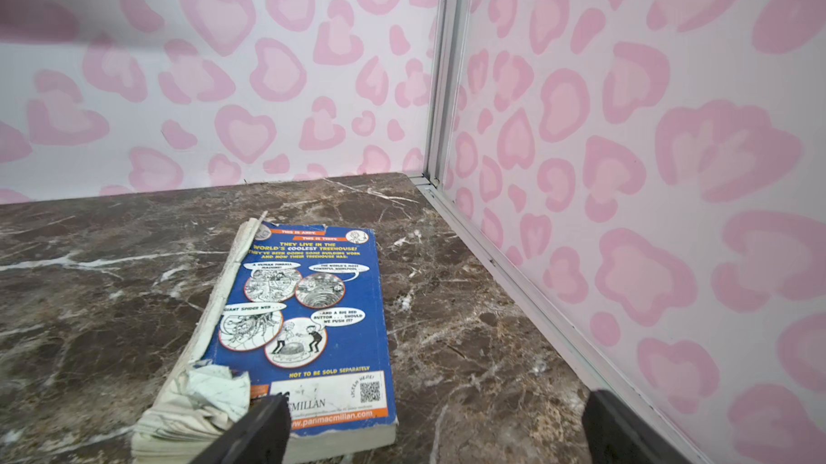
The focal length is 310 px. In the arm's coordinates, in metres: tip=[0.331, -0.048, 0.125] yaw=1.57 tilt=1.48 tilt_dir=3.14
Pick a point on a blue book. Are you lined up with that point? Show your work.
Blue book: pixel (310, 314)
Going straight down, the gripper lands: below the picture
Offset right in the picture ≈ -0.085 m
Offset up in the picture ≈ 0.110 m
Picture right, in the arm's axes = (cos(yaw), sin(yaw)) = (cos(1.57), sin(1.57)) = (0.001, 1.000)
Picture up, in the arm's axes = (-sin(yaw), cos(yaw)) = (-1.000, 0.001)
Move = offset right × picture right + offset up × picture up = -0.085 × (0.001, 1.000) + 0.110 × (-1.000, 0.001) = (-0.110, -0.085) m
Goal = tip + move = (0.331, -0.048) + (-0.110, -0.085) = (0.221, -0.133) m
Length of the move = √((-0.110)² + (-0.085)²) = 0.139 m
Lined up (within 0.02 m)? 0.139 ≥ 0.02, so no
